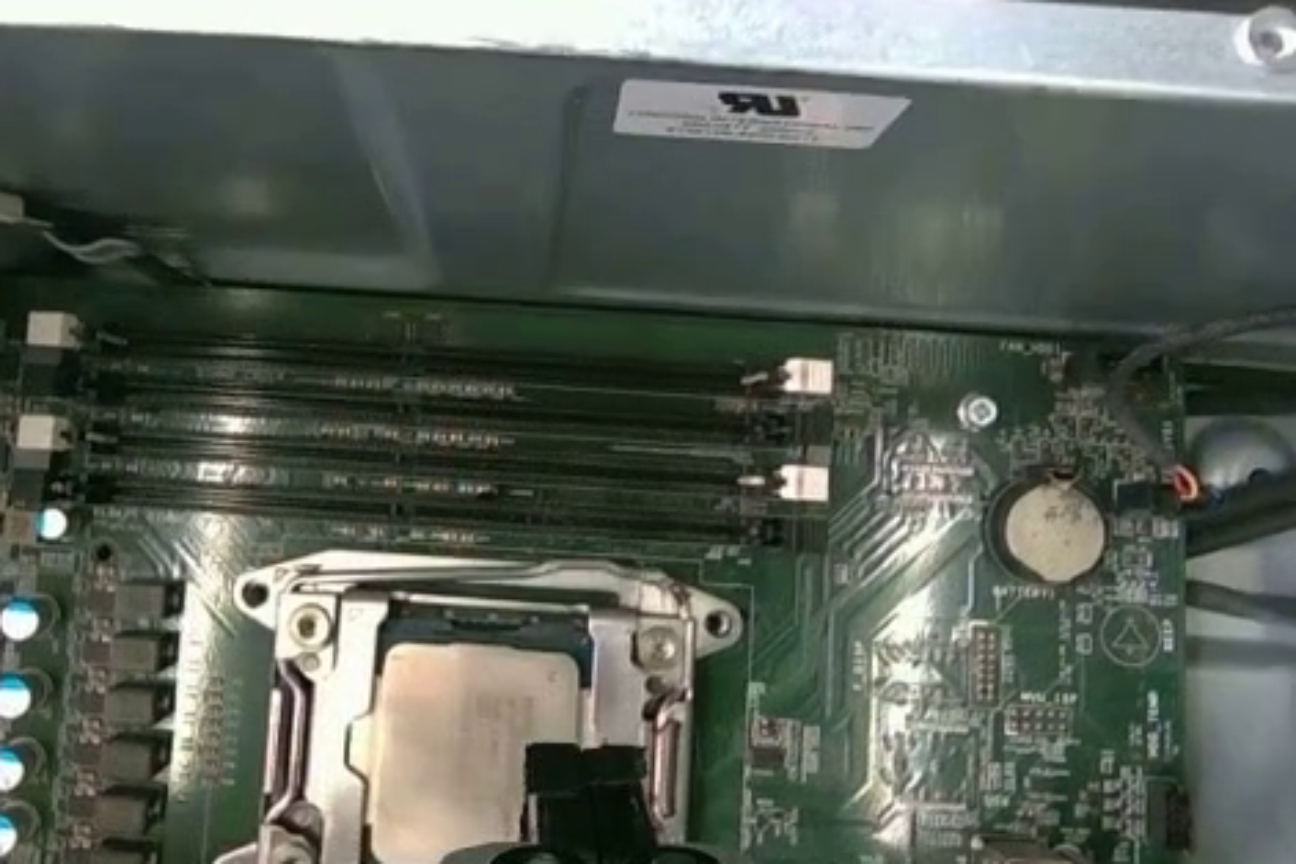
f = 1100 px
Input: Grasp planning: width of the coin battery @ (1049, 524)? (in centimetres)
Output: Roughly 2.4 centimetres.
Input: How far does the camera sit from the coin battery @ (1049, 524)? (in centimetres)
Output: Roughly 21.8 centimetres.
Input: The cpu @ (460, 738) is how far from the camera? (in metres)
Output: Roughly 0.211 metres.
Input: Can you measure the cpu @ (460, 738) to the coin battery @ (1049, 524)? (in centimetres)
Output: Roughly 12.5 centimetres.
